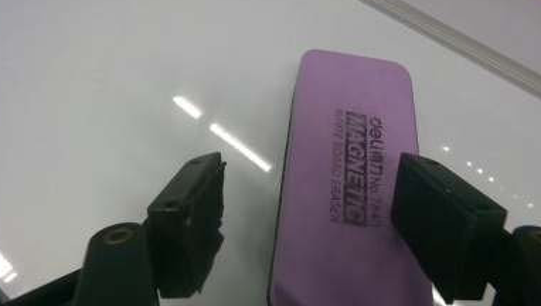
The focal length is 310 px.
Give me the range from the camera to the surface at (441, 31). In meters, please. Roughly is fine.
0.19 m.
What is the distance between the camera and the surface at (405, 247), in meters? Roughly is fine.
0.09 m.
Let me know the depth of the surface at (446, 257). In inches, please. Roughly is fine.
3 in.
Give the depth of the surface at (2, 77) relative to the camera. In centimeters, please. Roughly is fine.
15 cm.
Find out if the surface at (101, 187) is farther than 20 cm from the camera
Nope.
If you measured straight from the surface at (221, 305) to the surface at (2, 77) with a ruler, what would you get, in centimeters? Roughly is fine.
15 cm.
